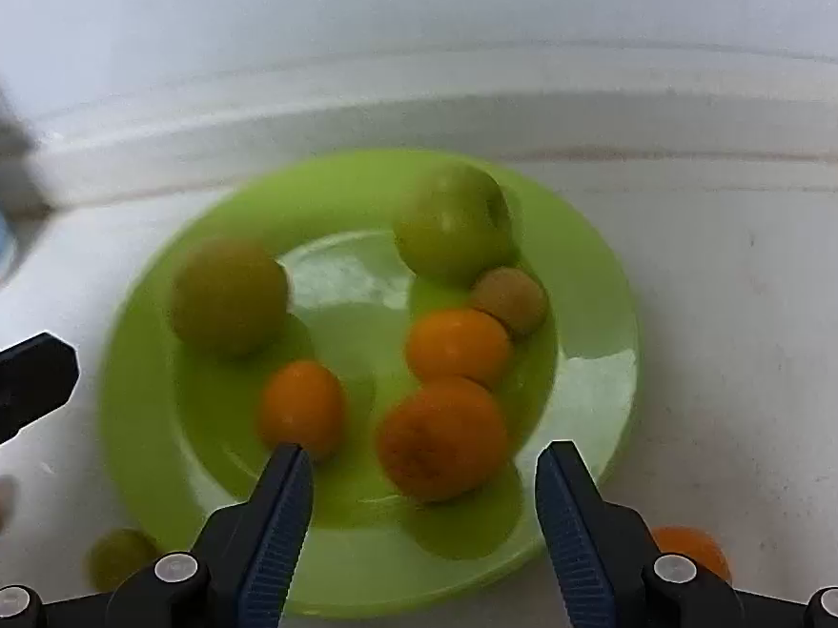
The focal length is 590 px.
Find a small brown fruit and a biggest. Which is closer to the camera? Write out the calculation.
Small brown fruit: pixel (509, 301), depth ≈ 21.9 cm
Biggest: pixel (442, 439), depth ≈ 16.9 cm
Comparison: 16.9 < 21.9
Closer: biggest
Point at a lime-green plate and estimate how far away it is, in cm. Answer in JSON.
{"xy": [607, 311], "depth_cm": 22.2}
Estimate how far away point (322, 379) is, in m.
0.206
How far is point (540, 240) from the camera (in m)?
0.251
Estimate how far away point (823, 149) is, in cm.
29.6
